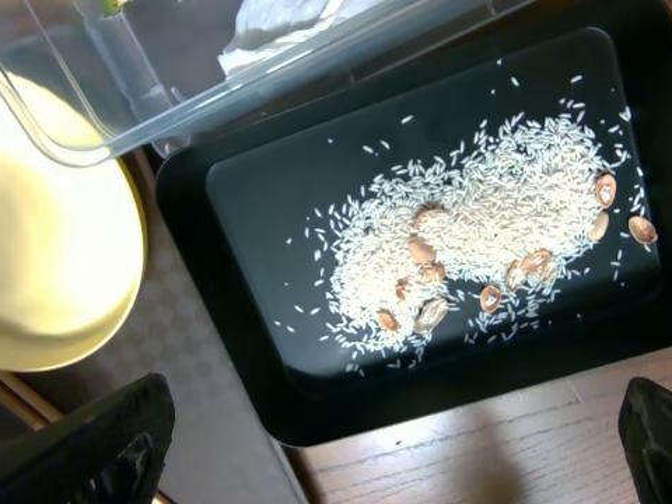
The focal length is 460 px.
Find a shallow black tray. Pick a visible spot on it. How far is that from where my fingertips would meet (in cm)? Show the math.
Where the fingertips would meet: at (389, 417), depth ≈ 9.5 cm
Shallow black tray: at (244, 184), depth ≈ 27.5 cm
Forward = object depth - fingertip depth = 27.5 - 9.5 = 18.0 cm
Right of the fingertips ≈ -8.8 cm
Down from the fingertips ≈ -7.5 cm
Total distance = √(forward² + right² + down²) = √(18.0² + (-8.8)² + (-7.5)²) = 21.4 cm
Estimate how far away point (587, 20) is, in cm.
24.2
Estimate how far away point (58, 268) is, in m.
0.292
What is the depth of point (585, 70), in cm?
25.1
